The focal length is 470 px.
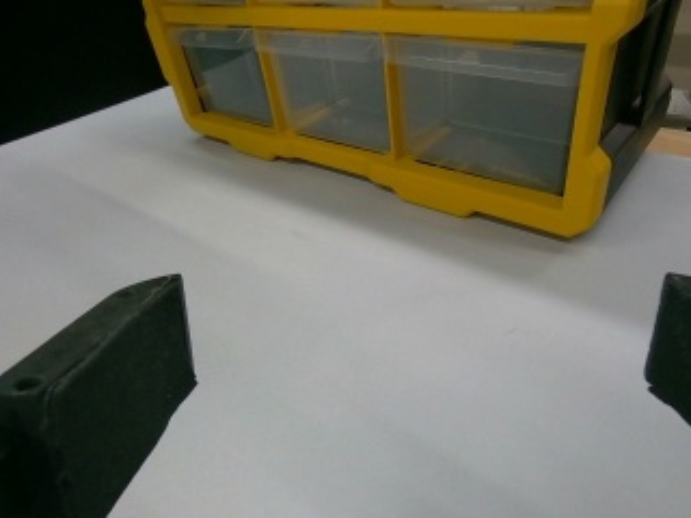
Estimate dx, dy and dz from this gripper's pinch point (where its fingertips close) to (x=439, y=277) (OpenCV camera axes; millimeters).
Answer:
(36, 4, 143)

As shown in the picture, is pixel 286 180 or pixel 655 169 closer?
pixel 655 169

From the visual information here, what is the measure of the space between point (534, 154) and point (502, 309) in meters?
0.09

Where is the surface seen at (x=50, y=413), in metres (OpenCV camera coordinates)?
(-0.037, 0.019, 0.061)

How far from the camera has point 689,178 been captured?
29.8 centimetres

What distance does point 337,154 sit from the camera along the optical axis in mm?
353

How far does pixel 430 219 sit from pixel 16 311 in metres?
0.26

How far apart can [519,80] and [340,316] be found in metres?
0.15

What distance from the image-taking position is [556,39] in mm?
208

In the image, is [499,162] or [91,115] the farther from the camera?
[91,115]

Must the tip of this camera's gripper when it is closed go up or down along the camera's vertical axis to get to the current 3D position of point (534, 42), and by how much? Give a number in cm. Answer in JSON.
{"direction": "up", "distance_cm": 11.2}

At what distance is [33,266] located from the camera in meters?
0.33

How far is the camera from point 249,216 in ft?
1.12

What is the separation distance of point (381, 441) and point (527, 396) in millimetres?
62

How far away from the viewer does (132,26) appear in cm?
97.9

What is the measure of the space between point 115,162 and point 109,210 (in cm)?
10.5

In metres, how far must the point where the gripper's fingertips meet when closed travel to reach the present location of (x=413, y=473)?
0.09

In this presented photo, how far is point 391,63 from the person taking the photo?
0.29 meters

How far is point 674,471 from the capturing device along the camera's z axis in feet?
0.50

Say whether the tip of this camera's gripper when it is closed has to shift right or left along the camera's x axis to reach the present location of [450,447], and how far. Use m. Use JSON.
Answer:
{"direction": "right", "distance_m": 0.023}

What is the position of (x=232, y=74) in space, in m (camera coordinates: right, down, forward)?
(-0.096, -0.158, 0.407)

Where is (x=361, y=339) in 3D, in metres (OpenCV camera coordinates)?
(0.008, 0.039, 0.226)

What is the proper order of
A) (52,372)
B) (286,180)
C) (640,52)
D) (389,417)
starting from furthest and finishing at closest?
(286,180)
(640,52)
(389,417)
(52,372)

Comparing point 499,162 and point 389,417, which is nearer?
point 389,417

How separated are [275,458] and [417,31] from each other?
22.5cm

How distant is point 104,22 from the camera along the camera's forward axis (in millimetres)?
942

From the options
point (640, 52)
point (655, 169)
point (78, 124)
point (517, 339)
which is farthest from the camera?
point (78, 124)
